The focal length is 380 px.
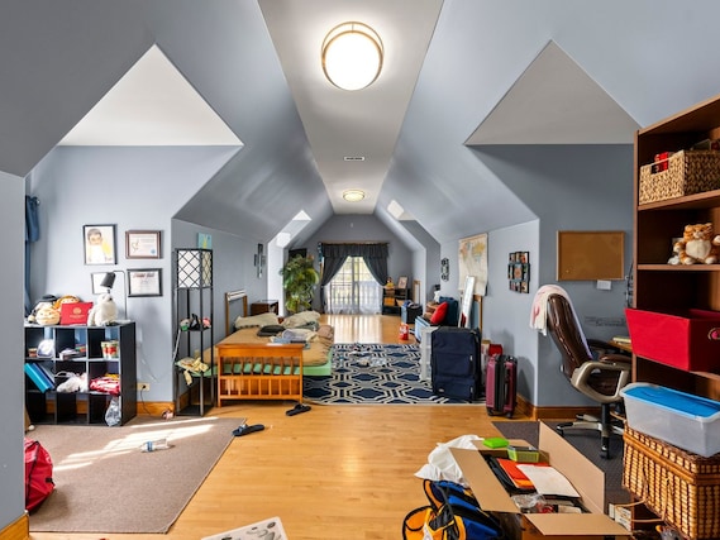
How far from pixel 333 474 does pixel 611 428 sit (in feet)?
7.21

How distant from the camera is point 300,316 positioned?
647 centimetres

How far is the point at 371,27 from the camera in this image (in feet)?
7.30

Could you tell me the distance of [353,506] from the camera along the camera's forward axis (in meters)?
2.30

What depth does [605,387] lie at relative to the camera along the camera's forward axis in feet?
9.71

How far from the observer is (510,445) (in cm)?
184

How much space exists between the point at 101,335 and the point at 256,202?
2510mm

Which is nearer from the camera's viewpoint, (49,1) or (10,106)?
(49,1)

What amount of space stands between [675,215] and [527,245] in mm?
2427

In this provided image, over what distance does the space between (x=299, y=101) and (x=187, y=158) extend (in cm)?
119

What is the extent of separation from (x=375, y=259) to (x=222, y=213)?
6882mm

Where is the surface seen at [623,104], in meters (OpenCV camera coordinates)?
(1.11, -0.70, 1.65)

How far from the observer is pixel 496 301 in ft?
15.3

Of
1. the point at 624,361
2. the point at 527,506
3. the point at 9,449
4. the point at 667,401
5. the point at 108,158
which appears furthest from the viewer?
the point at 108,158

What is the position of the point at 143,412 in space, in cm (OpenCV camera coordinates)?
(-215, 142, 362)

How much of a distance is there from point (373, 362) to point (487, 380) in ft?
7.07

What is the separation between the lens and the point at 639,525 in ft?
4.44

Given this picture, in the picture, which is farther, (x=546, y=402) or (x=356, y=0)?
(x=546, y=402)

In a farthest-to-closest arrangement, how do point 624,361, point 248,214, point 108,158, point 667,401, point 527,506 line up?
1. point 248,214
2. point 108,158
3. point 624,361
4. point 527,506
5. point 667,401

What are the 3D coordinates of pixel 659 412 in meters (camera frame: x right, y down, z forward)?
(0.92, 0.44, 1.20)

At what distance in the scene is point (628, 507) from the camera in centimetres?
144

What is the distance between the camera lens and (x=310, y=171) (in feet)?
18.0

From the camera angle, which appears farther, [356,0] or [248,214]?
[248,214]
